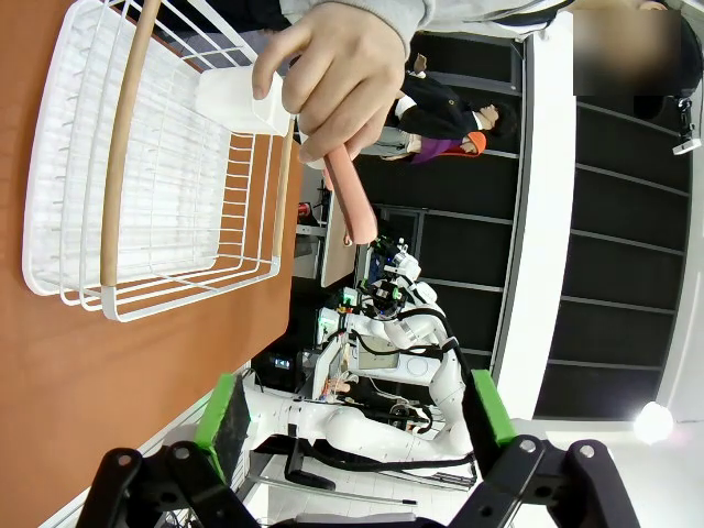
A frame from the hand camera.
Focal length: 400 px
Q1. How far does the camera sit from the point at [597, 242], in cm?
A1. Roughly 470.4 centimetres.

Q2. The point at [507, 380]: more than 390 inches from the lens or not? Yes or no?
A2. no

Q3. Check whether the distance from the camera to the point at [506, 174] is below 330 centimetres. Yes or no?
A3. no

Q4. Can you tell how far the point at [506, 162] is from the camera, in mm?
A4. That's 5078 millimetres.

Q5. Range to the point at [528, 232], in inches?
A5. Close to 193.3 inches.

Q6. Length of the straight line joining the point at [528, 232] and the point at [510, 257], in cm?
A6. Roughly 46.1 centimetres.

